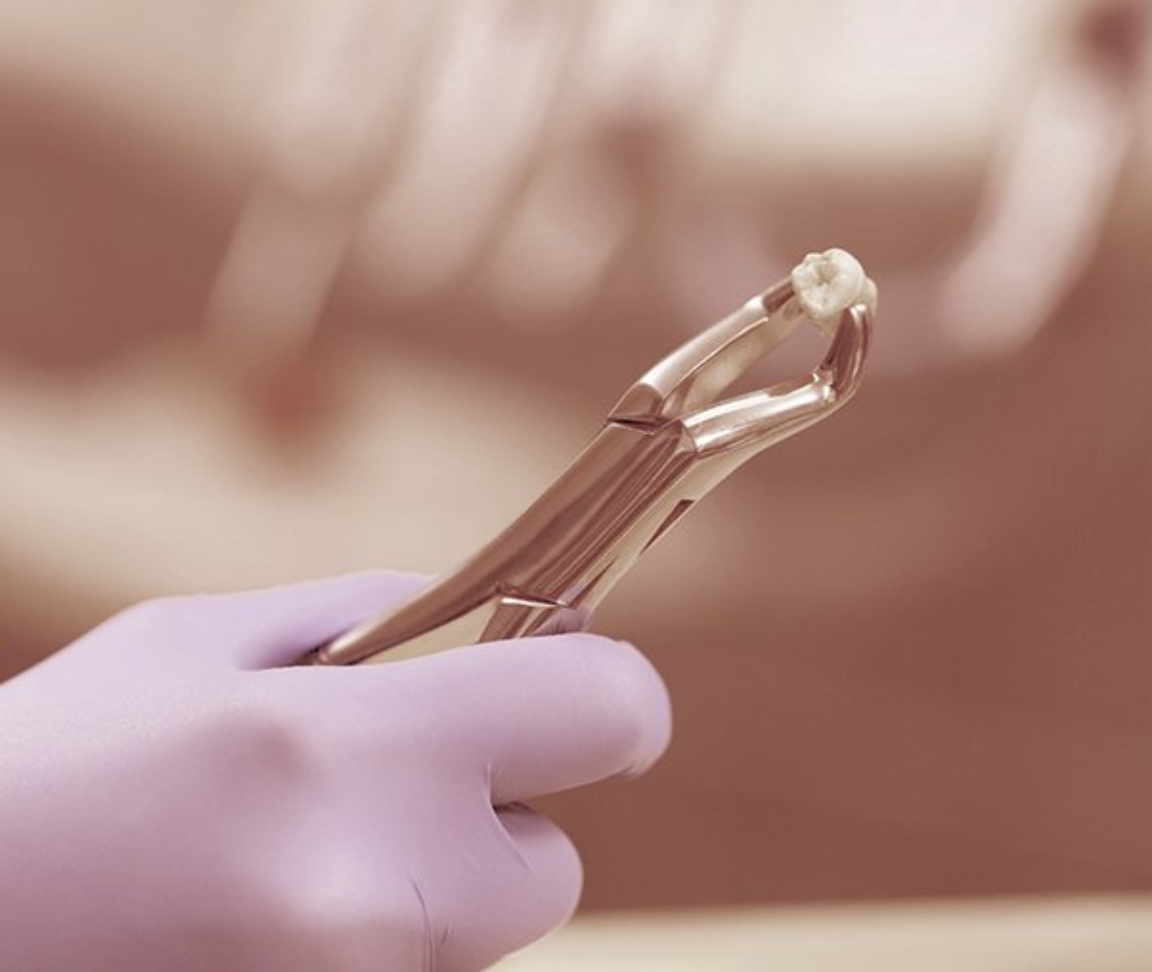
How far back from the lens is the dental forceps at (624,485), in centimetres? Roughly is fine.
28

